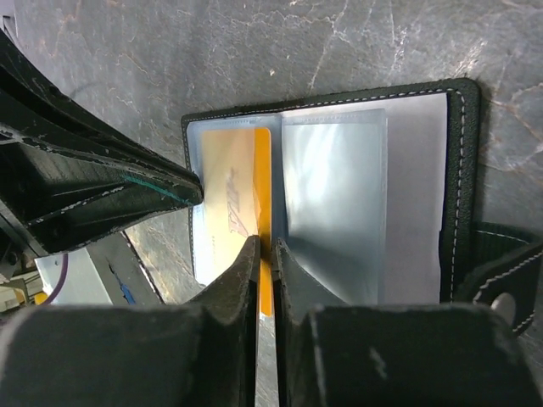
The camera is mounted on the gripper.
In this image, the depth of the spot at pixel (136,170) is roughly 6.1 inches.
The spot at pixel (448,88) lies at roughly 3.7 inches from the camera.
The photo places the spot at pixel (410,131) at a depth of 4.0 inches.
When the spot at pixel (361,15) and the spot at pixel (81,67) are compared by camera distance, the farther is the spot at pixel (81,67).
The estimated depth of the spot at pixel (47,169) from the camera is 5.7 inches.
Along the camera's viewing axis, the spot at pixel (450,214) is 3.9 inches out.
